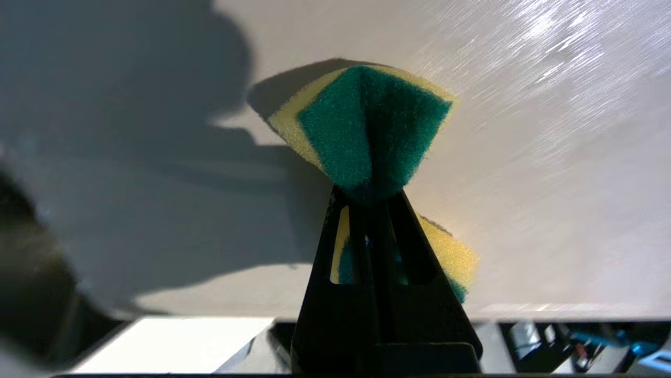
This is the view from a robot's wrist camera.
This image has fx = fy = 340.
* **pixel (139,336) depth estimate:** 304mm
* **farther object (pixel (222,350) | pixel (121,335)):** pixel (222,350)
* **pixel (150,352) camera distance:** 312mm
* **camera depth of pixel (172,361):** 325mm
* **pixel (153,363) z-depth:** 316mm
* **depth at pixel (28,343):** 278mm
